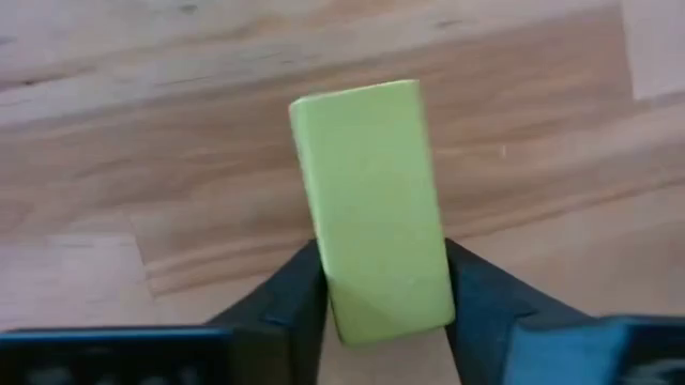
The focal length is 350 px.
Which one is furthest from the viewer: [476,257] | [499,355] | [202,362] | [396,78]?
[396,78]

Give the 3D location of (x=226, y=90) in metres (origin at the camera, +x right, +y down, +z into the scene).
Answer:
(-0.038, -0.032, 0.107)

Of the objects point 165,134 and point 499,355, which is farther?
point 165,134

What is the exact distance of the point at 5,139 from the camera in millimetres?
103

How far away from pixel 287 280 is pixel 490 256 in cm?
7.2

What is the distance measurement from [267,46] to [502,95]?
77 millimetres

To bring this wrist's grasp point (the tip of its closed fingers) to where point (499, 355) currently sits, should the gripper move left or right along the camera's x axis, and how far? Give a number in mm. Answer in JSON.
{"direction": "right", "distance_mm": 18}

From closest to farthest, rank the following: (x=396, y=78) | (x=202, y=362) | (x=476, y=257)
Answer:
(x=202, y=362)
(x=476, y=257)
(x=396, y=78)

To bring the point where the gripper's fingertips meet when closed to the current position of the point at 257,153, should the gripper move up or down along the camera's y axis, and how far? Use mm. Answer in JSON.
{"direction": "up", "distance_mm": 31}

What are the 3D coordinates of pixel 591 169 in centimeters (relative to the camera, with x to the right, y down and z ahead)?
(8.2, -0.8, 11.6)

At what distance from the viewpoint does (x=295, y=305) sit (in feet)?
0.21

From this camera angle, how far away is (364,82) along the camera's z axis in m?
0.11

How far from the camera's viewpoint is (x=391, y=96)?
0.268 feet

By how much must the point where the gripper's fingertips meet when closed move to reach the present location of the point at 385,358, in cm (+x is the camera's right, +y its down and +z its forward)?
(0.2, 3.6, 0.5)

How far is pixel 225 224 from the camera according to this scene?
109 millimetres

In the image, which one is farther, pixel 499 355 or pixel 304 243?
pixel 304 243

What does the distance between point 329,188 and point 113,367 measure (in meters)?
0.05

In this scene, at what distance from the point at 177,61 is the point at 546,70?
0.12m

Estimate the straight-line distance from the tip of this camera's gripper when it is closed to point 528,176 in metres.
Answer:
0.06

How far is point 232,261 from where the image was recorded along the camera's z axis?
0.11m

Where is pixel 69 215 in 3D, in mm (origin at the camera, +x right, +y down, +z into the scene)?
(-86, 7, 105)

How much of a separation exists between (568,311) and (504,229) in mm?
55

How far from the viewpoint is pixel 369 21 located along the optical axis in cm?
10.9

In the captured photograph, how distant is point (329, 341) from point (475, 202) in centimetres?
6.6

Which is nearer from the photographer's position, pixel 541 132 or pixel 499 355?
pixel 499 355

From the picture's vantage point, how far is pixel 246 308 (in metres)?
0.06

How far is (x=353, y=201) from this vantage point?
82 millimetres
